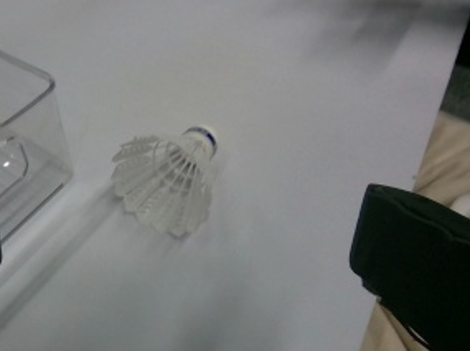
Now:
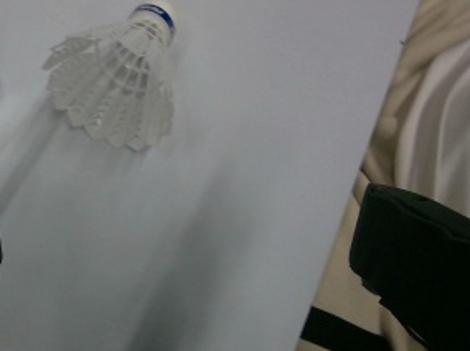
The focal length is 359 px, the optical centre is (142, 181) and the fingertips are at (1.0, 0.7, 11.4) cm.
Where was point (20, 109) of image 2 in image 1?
[85, 194]
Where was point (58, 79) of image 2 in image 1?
[121, 172]
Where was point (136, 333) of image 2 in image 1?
out of view
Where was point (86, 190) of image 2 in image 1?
[129, 264]
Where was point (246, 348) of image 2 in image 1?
out of view
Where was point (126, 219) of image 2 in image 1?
[161, 294]
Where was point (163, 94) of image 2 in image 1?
[203, 193]
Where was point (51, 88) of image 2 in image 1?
[114, 178]
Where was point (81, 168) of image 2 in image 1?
[128, 246]
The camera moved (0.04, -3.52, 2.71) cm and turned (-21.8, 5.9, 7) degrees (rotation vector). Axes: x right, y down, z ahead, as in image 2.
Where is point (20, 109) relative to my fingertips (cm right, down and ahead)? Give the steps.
In image 1: (85, 194)
Lens distortion: small
Corrected for the turn = (85, 194) rotated by (21.8, -5.9, -7) degrees = (35, 61)
Parallax in y = 61 - 109 = -48 px
Pixels from centre = 61 - 181 = -120 px
Depth = (focal length × move down - pixels from centre × move ahead) / parallax = (359 × (-3.52) - (-120) × 2.71) / (-48) = (-1263.68 - (-325.2)) / (-48) = -938.48 / (-48) = 19.6 cm
Right of the camera = (x - centre x) × depth / focal length = (20 - 142) × 19.6 / 359 = -6.7 cm
Down from the camera = (y - centre y) × depth / focal length = (109 - 181) × 19.6 / 359 = -3.9 cm
Offset = (right, down, depth) - fingertips = (-6.7, -3.9, 19.6) - (1.0, 0.7, 11.4) = (-7.7, -4.6, 8.2) cm
Between the fingers? no
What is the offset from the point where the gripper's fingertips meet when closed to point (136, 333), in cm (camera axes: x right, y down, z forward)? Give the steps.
In image 1: out of view, so can't triangulate
Depth ≈ 16.6 cm
Right of the camera = (x - centre x) × depth / focal length = (136 - 142) × 16.6 / 359 = -0.3 cm
Down from the camera = (y - centre y) × depth / focal length = (333 - 181) × 16.6 / 359 = 7.0 cm
Offset = (right, down, depth) - fingertips = (-0.3, 7.0, 16.6) - (1.0, 0.7, 11.4) = (-1.3, 6.3, 5.2) cm
Between the fingers? no
